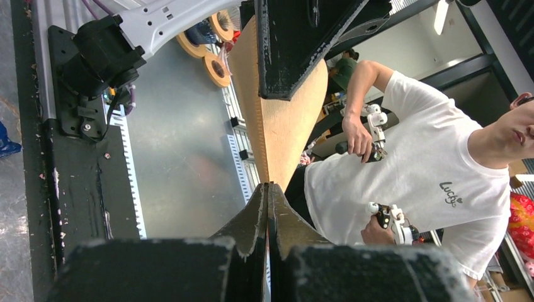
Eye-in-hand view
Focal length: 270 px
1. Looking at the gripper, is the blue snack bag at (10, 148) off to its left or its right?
Left
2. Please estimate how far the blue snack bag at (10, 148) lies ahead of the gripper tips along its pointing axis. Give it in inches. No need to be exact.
5 inches
